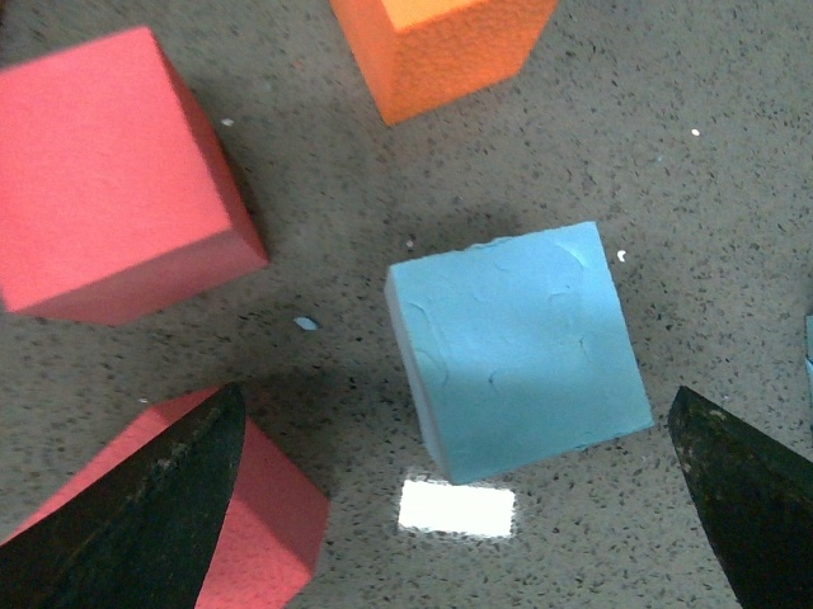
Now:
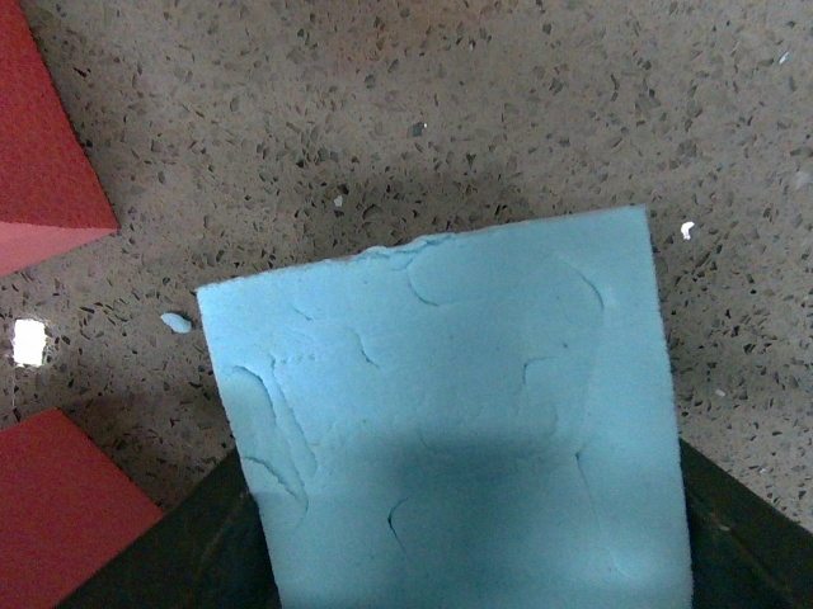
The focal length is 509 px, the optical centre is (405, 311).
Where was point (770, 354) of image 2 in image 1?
[682, 330]
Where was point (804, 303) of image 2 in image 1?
[697, 298]
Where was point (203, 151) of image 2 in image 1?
[324, 215]
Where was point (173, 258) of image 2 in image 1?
[303, 282]
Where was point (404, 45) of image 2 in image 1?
[446, 153]
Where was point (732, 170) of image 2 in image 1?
[642, 220]
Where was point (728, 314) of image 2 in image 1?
[653, 305]
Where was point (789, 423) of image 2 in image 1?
[701, 374]
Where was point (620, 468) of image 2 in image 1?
[600, 345]
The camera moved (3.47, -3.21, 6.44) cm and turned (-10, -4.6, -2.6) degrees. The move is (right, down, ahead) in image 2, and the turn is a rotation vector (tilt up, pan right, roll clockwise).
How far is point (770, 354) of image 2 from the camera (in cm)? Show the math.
In image 1: (682, 330)
Lens distortion: small
With the camera's turn undone = (682, 330) rotated by (10, 4.6, 2.6) degrees = (741, 254)
Parallax in y = 254 - 354 = -100 px
Pixels from centre = 254 - 311 = -57 px
Depth = (focal length · move down - pixels from centre · move ahead) / parallax = (509 · (-3.21) - (-57) · 6.44) / (-100) = (-1633.89 - (-367.08)) / (-100) = -1266.81 / (-100) = 12.7 cm
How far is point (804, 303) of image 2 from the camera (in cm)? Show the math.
In image 1: (697, 298)
Lens distortion: small
With the camera's turn undone = (697, 298) rotated by (10, 4.6, 2.6) degrees = (763, 220)
Parallax in y = 220 - 303 = -83 px
Pixels from centre = 220 - 311 = -91 px
Depth = (focal length · move down - pixels from centre · move ahead) / parallax = (509 · (-3.21) - (-91) · 6.44) / (-83) = (-1633.89 - (-586.04)) / (-83) = -1047.85 / (-83) = 12.6 cm
